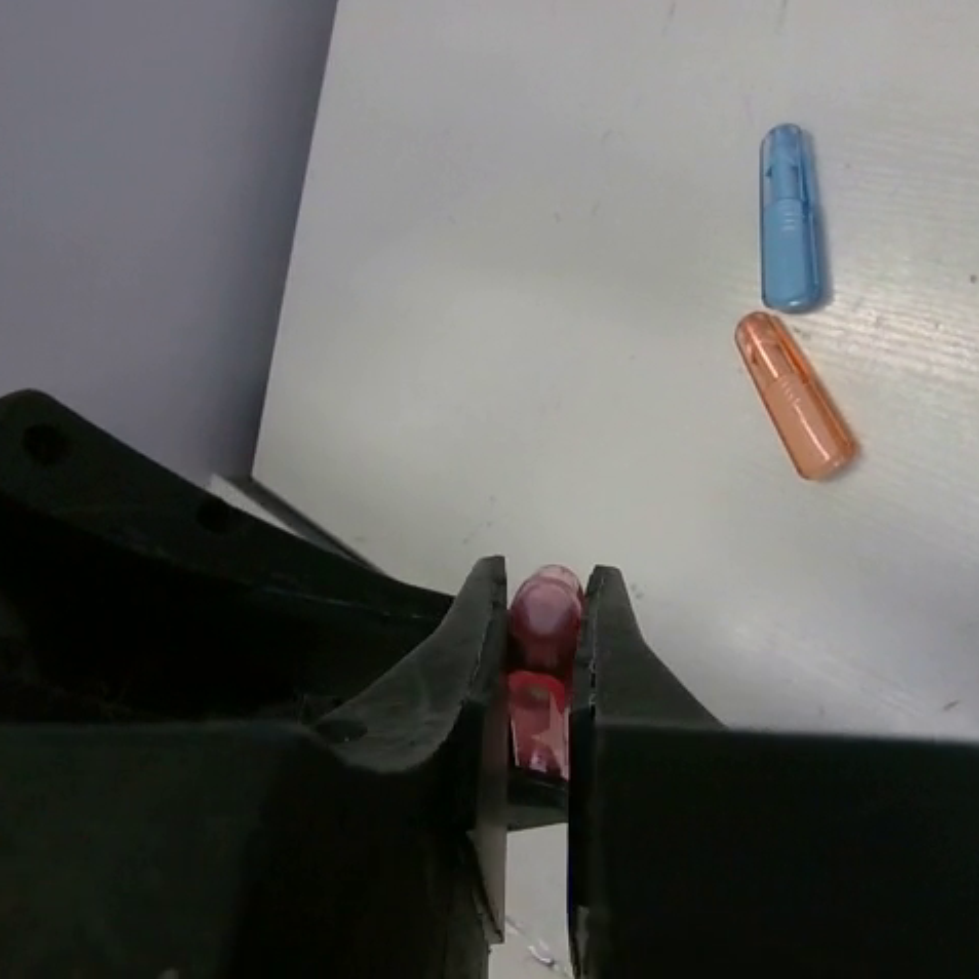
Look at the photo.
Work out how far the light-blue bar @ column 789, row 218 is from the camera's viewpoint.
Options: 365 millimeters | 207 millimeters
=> 365 millimeters
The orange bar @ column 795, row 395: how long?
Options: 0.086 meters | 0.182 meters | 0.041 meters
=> 0.086 meters
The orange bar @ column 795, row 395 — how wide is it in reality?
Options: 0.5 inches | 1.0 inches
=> 1.0 inches
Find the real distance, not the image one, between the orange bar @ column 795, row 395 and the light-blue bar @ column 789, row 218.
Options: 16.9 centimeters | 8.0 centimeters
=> 8.0 centimeters
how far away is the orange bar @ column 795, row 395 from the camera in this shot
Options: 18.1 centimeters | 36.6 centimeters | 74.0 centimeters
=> 36.6 centimeters
